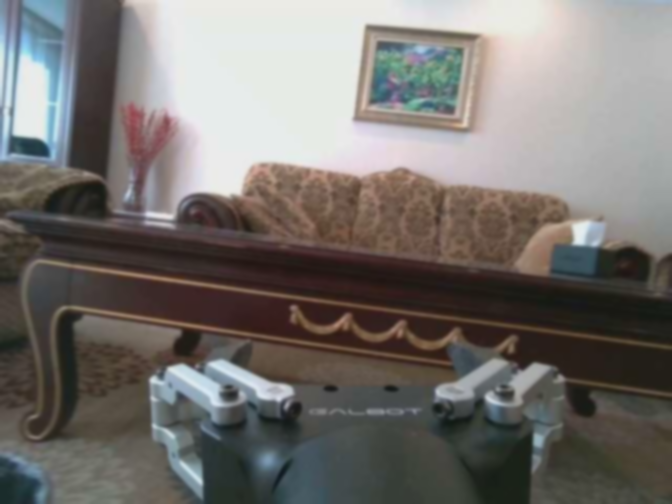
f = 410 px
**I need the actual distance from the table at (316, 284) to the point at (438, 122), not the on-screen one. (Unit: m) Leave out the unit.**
2.32

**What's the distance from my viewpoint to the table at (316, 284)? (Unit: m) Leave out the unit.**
0.83

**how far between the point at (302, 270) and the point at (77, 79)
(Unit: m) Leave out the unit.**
2.67

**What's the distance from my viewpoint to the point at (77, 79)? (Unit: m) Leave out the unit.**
2.63

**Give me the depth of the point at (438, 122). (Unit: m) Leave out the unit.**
2.80

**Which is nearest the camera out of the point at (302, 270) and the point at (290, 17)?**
point at (302, 270)

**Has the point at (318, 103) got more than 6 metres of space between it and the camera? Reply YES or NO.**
NO.

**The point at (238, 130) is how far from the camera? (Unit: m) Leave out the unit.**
2.93

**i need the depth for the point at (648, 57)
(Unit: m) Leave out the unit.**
2.65

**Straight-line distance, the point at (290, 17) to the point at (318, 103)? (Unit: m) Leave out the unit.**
0.64

